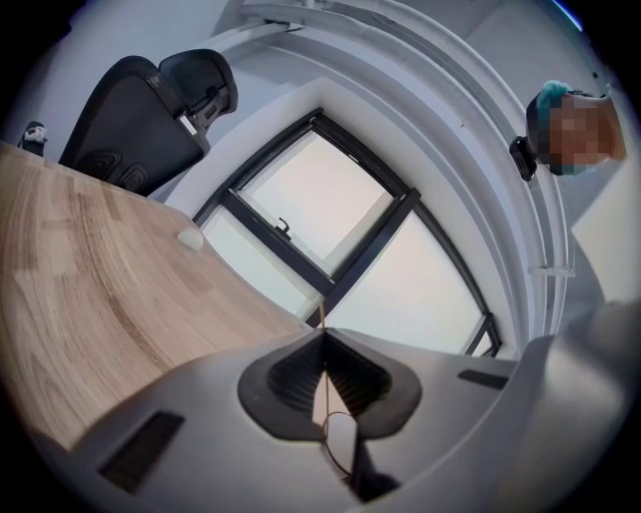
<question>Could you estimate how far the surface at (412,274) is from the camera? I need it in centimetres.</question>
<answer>95.5 centimetres</answer>
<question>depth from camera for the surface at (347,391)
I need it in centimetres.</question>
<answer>7.2 centimetres</answer>
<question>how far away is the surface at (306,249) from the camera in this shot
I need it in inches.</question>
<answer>33.9 inches</answer>
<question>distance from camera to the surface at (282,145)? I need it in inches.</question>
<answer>30.6 inches</answer>
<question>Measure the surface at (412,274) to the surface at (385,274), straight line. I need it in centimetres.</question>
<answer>22.5 centimetres</answer>
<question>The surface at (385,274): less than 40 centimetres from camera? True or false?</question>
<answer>false</answer>
